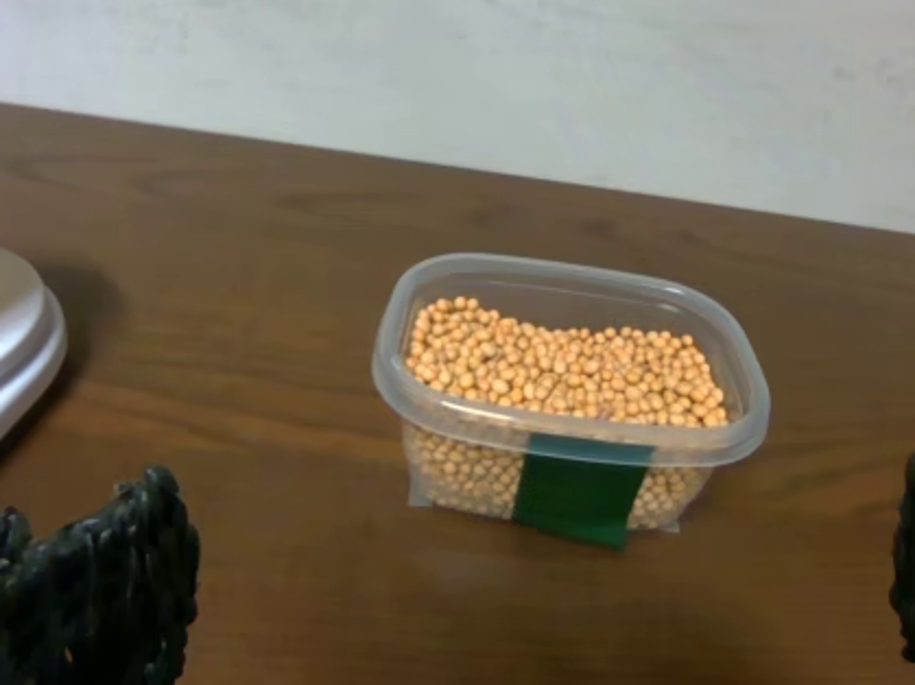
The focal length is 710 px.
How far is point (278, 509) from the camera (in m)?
0.289
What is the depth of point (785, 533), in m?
0.317
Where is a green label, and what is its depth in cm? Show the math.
Pixel: (573, 502)
Edges: (522, 472), (634, 498)
Apparent size = sqrt((634 - 522)**2 + (498 - 472)**2) = 115 px
Real size ~ 4.7 cm
Distance from the camera = focal length * real size / apparent size = 710 * 4.7 / 115 = 29.0 cm
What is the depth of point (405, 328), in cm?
29.2
